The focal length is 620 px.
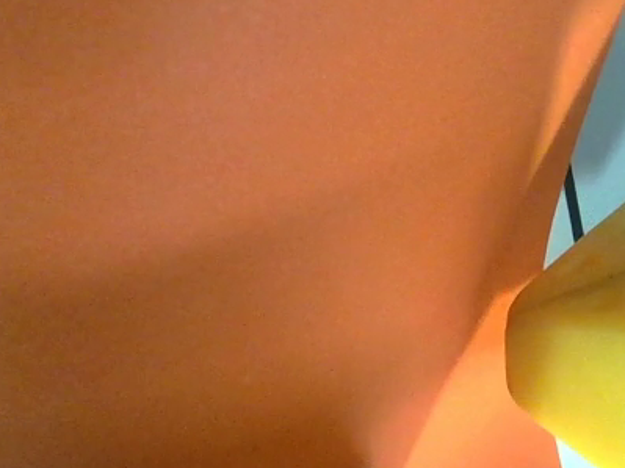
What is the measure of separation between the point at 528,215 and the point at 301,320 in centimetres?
5.4

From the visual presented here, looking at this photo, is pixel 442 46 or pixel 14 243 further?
pixel 442 46

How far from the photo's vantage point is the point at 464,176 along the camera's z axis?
0.336 ft

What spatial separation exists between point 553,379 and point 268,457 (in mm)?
41

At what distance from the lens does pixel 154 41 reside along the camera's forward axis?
2.83 inches

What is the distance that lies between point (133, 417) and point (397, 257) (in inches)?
1.72

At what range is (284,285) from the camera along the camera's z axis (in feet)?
0.268

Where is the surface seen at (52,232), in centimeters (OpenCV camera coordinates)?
(-2.6, 0.0, 6.5)

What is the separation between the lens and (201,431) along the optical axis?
0.246ft

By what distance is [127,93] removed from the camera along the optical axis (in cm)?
7.0

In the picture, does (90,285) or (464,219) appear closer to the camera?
(90,285)

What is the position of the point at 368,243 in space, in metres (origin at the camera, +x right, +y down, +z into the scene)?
(0.008, 0.001, 0.090)

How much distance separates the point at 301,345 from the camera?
0.272 feet

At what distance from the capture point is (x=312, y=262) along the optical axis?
8.4cm

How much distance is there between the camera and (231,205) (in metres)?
0.077

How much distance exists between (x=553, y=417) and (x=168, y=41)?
2.80 inches

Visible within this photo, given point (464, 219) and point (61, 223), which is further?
point (464, 219)

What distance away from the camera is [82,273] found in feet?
0.220

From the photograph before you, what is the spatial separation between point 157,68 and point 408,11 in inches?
1.65

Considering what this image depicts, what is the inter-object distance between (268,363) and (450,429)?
1.52 inches

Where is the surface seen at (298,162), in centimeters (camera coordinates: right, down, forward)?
(-0.2, -0.9, 8.3)
